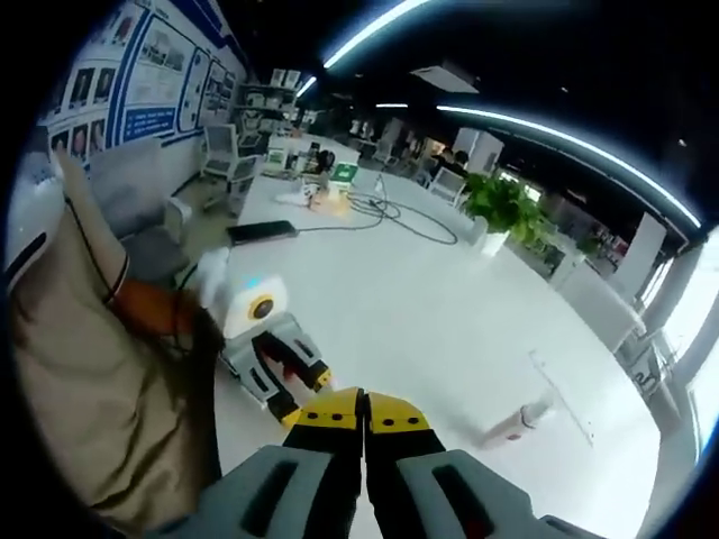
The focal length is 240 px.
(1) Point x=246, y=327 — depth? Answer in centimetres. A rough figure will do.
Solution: 19 cm
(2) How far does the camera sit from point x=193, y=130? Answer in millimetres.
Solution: 2128 mm
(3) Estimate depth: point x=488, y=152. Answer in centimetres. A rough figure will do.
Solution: 382 cm
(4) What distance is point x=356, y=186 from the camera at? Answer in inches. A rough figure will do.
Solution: 44 in
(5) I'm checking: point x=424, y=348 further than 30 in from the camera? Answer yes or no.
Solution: no
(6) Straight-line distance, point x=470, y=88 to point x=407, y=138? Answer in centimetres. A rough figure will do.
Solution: 185 cm
